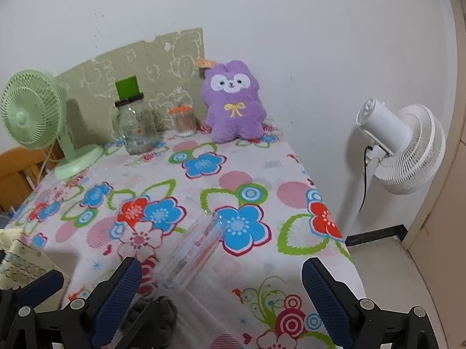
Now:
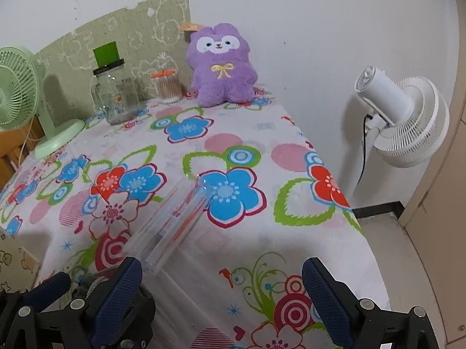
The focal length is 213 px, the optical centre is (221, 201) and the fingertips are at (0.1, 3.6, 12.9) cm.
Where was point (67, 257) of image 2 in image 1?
[97, 275]
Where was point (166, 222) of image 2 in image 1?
[189, 251]
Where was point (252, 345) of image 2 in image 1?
[257, 347]
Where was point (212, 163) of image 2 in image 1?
[226, 199]
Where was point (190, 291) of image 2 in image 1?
[208, 306]
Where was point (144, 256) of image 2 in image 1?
[171, 277]
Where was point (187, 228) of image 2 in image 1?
[206, 256]
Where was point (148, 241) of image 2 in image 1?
[175, 265]
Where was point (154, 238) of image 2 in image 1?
[179, 263]
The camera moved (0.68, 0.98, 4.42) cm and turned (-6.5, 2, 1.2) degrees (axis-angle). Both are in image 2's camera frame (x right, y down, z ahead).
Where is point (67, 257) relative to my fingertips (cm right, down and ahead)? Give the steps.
In image 1: (97, 275)
Lens distortion: too large to triangulate
Depth ≈ 18.1 cm
Right of the camera ≈ -16.9 cm
Down from the camera ≈ 6.1 cm
Offset = (right, down, depth) - fingertips = (-16.9, 6.1, 18.1) - (0.1, 3.6, 12.9) = (-17.0, 2.5, 5.2) cm
Between the fingers? no
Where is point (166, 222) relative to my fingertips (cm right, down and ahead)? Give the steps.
In image 1: (189, 251)
Lens distortion: small
Without the rotation = (189, 251) rotated by (6.5, -2, -1.2) degrees = (183, 227)
Disparity in x = 183 - 166 = 17 px
Pixels from centre = 183 - 221 = -38 px
Depth = (focal length · move right - pixels from centre · move ahead) / disparity = (213 · 0.68 - (-38) · 4.42) / 17 = (144.84 - (-167.96)) / 17 = 312.8 / 17 = 18.4 cm
Right of the camera ≈ -4.9 cm
Down from the camera ≈ 1.9 cm
Offset = (right, down, depth) - fingertips = (-4.9, 1.9, 18.4) - (0.1, 3.6, 12.9) = (-5.0, -1.7, 5.5) cm
Between the fingers? no
